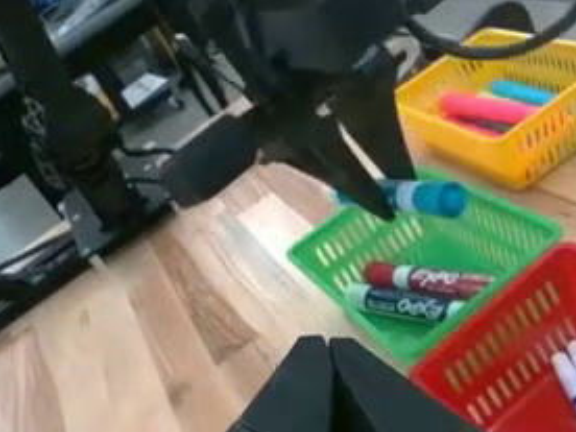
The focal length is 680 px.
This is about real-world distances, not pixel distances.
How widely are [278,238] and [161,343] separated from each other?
0.437 feet

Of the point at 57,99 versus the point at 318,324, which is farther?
the point at 57,99

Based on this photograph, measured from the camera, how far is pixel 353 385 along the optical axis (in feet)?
0.283

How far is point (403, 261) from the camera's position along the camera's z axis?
479 mm

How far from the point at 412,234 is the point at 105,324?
300 mm

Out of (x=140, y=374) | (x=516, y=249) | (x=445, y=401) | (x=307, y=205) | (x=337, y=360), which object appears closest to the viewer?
(x=337, y=360)

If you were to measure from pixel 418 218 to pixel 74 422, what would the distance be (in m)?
0.308

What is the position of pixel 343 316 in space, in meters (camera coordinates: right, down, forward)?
(0.038, 0.069, 0.468)

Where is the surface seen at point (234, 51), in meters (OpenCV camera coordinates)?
(-0.026, -0.079, 0.329)

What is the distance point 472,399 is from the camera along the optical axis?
1.114 ft

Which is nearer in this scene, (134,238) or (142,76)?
(134,238)

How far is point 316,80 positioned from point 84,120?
39.7 cm

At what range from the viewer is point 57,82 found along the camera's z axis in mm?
645

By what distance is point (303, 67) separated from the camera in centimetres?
32.1

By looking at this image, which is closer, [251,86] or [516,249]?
[251,86]

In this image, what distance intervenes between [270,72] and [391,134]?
8.0cm

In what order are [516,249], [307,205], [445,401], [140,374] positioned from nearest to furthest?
[445,401] → [516,249] → [140,374] → [307,205]

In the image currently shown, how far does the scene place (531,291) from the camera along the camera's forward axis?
34.1 centimetres

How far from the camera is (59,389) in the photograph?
1.857ft

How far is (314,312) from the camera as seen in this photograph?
487mm

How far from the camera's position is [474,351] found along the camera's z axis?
0.335 meters

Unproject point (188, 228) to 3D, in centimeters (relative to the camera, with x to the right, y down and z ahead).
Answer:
(-10.1, 1.3, 68.2)

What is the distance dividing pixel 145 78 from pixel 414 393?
11.832ft
